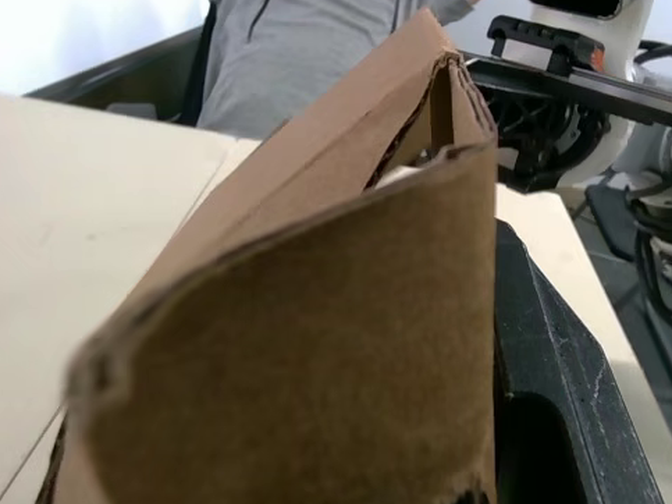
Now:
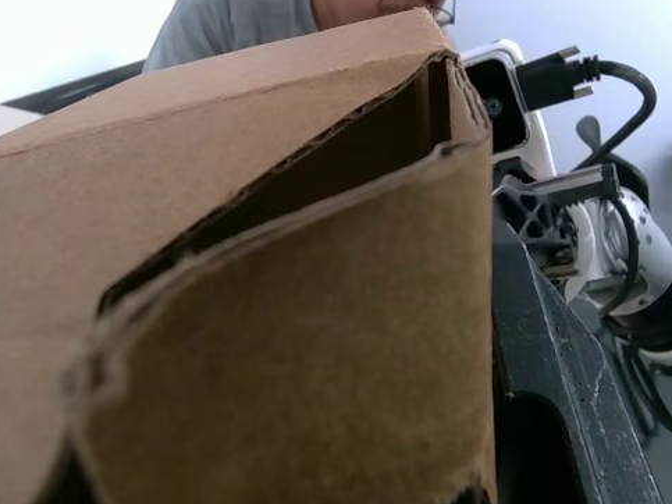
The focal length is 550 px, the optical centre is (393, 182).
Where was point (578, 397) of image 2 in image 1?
on the gripper
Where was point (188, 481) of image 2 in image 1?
on the gripper
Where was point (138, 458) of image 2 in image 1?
on the gripper
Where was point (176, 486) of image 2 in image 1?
on the gripper
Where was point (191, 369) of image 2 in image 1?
on the gripper
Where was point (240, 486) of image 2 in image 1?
on the gripper
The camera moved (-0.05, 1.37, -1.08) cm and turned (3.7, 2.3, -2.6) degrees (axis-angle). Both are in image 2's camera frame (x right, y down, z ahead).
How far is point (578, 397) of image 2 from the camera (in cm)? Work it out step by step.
Match in image 1: it moves with the camera, so can't triangulate
Depth ≈ 6.2 cm
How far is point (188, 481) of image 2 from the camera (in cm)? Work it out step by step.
Match in image 1: it moves with the camera, so can't triangulate
Depth ≈ 5.0 cm
